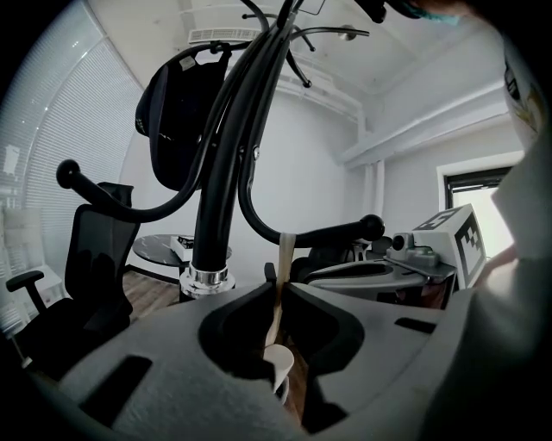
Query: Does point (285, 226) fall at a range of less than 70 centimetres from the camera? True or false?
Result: False
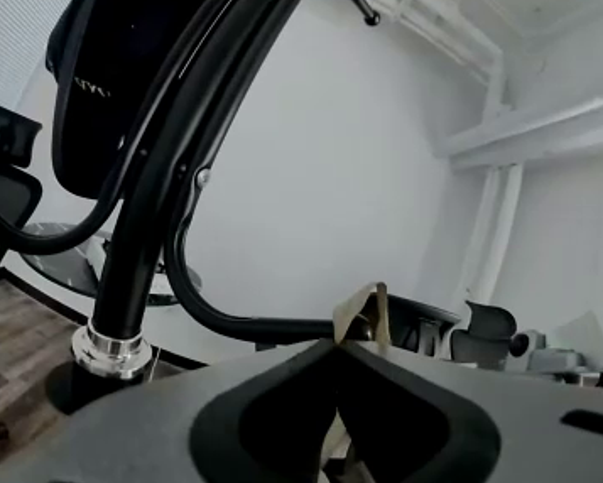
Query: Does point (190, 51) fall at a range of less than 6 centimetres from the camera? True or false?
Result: False
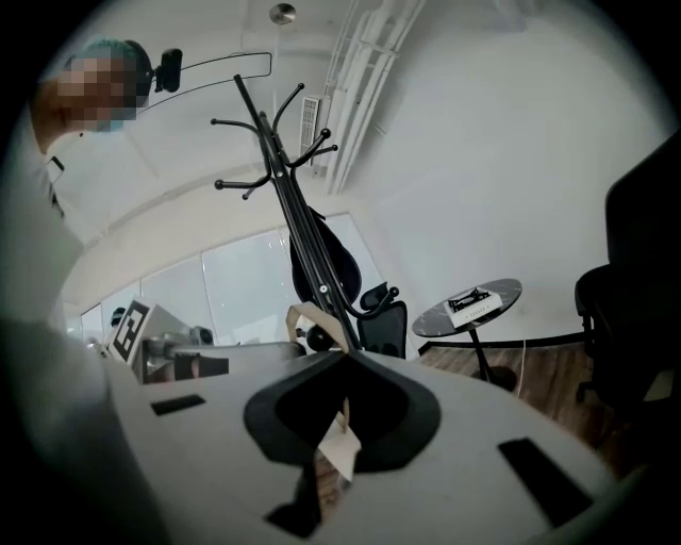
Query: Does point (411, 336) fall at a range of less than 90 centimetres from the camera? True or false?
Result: False
